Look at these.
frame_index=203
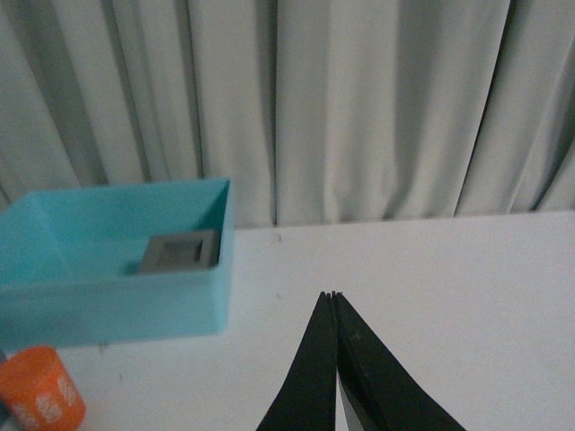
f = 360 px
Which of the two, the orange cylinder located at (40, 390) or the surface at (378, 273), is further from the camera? The surface at (378, 273)
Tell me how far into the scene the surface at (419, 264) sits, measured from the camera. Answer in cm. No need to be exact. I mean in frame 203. 55 cm
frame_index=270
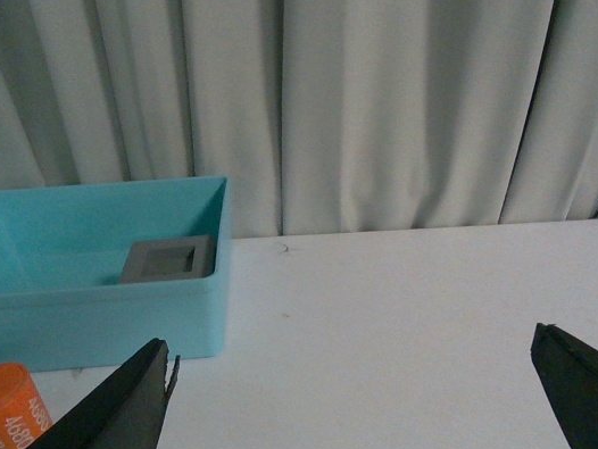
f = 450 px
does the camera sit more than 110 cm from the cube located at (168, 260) No
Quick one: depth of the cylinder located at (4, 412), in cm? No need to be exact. 32 cm
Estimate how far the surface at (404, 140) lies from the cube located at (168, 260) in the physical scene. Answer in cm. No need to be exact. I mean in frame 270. 34 cm
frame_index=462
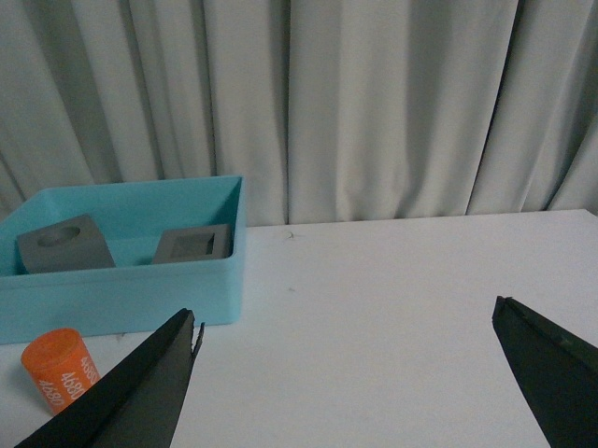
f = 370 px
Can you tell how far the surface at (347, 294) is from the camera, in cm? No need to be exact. 51 cm
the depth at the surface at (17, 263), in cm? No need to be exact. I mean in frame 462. 50 cm
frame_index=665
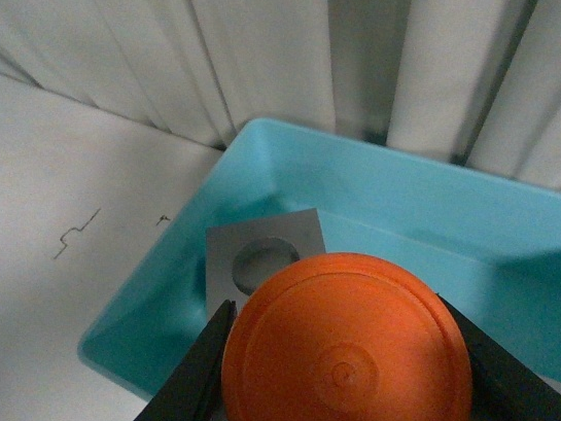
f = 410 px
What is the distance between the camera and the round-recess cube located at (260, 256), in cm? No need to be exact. 30 cm
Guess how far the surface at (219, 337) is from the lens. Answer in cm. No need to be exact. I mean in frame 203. 43 cm
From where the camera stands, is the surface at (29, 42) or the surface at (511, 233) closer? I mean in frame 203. The surface at (29, 42)
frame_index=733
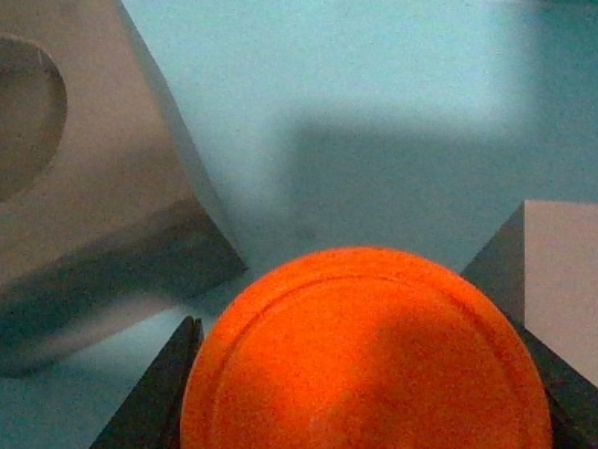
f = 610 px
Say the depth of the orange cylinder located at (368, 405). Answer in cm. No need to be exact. 8 cm
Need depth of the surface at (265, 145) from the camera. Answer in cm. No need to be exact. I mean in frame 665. 38 cm
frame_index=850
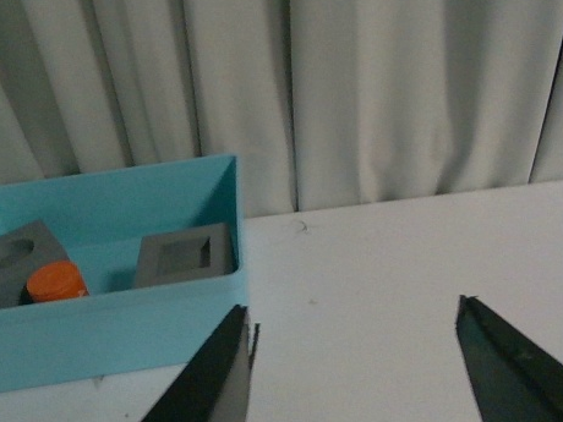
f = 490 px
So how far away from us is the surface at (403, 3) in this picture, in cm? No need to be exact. 52 cm
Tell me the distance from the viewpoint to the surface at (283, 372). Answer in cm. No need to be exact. 45 cm
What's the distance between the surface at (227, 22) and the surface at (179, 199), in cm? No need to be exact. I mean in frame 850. 23 cm
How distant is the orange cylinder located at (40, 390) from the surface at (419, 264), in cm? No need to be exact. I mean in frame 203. 48 cm
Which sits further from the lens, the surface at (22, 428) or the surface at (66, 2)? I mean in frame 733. The surface at (22, 428)
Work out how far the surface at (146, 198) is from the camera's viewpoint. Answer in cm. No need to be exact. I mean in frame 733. 13 cm
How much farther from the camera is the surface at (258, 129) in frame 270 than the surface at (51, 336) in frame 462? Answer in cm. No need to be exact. 24 cm
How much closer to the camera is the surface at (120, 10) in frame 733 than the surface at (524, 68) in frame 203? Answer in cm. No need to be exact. 35 cm
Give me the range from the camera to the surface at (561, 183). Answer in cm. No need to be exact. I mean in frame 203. 64 cm
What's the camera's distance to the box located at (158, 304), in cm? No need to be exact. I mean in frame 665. 30 cm
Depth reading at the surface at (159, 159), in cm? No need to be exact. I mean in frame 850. 61 cm
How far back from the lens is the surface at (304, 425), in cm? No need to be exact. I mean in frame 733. 8 cm
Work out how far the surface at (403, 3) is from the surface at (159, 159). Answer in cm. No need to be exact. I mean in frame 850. 34 cm
